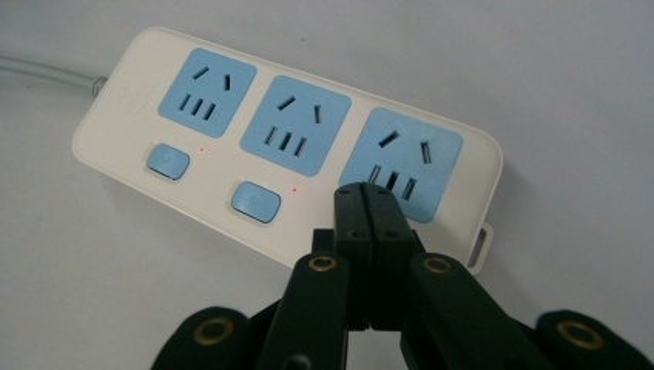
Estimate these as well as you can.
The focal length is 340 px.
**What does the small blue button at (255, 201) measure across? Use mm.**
Maybe 11mm.

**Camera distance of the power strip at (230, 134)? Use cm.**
13.0cm, roughly.

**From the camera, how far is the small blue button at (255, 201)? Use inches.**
Depth: 4.8in.

